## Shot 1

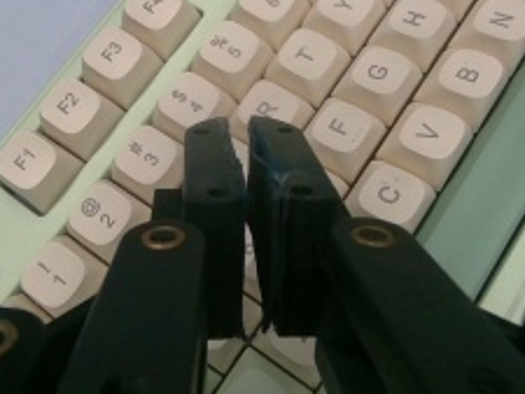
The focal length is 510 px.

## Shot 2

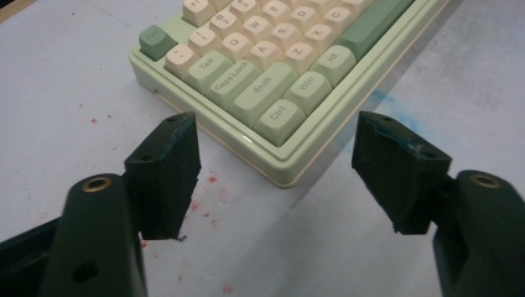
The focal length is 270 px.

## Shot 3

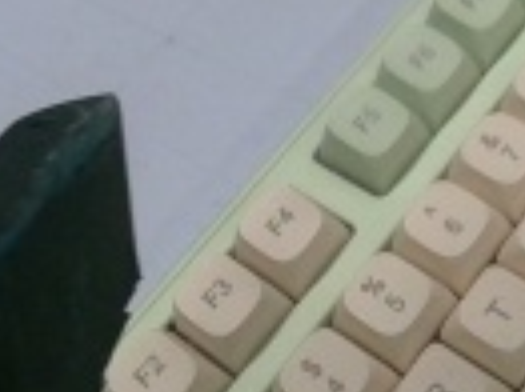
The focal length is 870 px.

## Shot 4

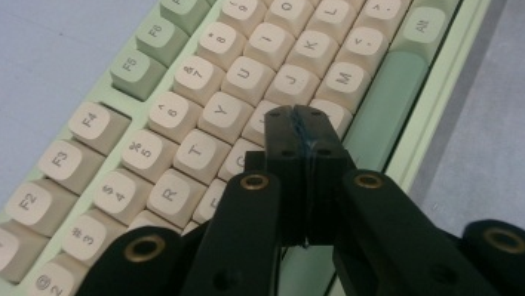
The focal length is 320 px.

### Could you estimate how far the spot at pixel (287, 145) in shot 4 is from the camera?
3.5 inches

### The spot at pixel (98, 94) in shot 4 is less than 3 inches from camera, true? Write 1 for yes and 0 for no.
0

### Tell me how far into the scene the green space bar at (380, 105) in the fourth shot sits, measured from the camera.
4.7 inches

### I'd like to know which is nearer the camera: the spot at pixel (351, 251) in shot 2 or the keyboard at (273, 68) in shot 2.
The spot at pixel (351, 251) in shot 2

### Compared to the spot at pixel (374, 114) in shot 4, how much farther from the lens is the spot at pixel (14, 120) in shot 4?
2.9 inches

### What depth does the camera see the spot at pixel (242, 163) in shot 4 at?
4.7 inches

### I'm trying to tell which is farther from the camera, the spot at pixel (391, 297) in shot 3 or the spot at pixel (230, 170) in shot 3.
The spot at pixel (230, 170) in shot 3

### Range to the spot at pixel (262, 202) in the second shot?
5.6 inches

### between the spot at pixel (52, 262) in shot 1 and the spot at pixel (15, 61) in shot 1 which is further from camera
The spot at pixel (15, 61) in shot 1

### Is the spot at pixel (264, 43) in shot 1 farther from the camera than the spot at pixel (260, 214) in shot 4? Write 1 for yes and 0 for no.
1

